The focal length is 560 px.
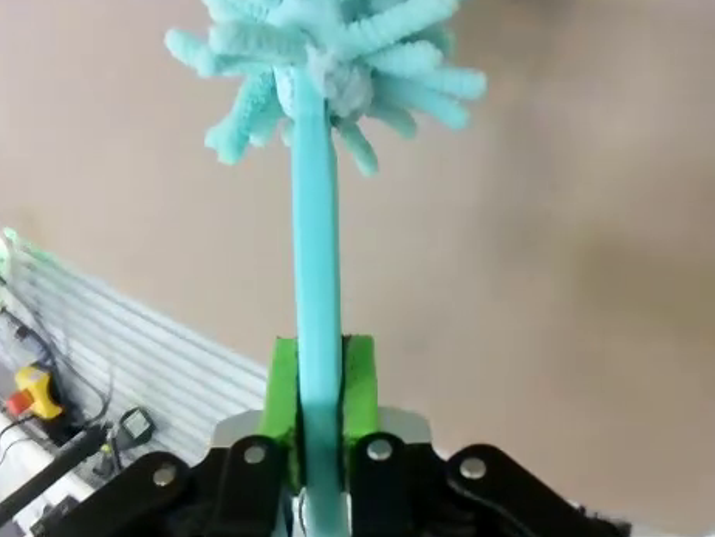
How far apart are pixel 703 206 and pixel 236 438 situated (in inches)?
8.60

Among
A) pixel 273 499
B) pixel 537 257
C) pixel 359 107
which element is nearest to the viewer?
pixel 273 499

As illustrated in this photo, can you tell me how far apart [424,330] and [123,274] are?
9.83 inches

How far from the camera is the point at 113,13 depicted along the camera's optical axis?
1.020 ft

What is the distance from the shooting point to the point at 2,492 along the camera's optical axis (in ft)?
2.631

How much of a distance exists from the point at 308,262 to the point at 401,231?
0.180 m

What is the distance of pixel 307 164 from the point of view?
0.114 m

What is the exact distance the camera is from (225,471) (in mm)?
99

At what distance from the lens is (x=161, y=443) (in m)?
0.780

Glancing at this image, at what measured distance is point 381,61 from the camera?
0.116 meters

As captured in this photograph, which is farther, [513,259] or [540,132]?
[513,259]

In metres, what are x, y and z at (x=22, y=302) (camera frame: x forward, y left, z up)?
(0.772, 0.528, -0.060)

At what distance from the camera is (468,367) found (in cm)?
31.0

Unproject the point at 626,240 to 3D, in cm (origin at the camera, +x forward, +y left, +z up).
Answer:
(24.0, -12.6, 1.2)

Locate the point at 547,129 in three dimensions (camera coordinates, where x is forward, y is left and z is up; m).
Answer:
(0.235, -0.086, 0.061)

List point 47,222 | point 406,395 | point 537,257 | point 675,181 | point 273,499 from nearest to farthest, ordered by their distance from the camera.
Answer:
1. point 273,499
2. point 675,181
3. point 537,257
4. point 406,395
5. point 47,222

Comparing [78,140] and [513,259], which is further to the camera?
[78,140]

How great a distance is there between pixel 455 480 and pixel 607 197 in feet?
0.596

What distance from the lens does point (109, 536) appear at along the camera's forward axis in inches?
3.18

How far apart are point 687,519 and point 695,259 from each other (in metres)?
0.179

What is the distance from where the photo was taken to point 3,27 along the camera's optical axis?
0.366 meters

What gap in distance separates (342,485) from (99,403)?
2.678 ft

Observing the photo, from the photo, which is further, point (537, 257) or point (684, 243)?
point (537, 257)
